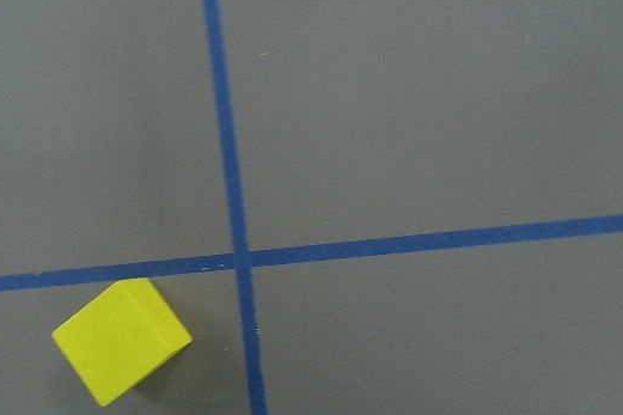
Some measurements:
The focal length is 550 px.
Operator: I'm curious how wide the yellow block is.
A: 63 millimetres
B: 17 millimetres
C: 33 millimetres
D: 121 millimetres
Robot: A
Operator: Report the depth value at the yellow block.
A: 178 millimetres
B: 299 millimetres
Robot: B
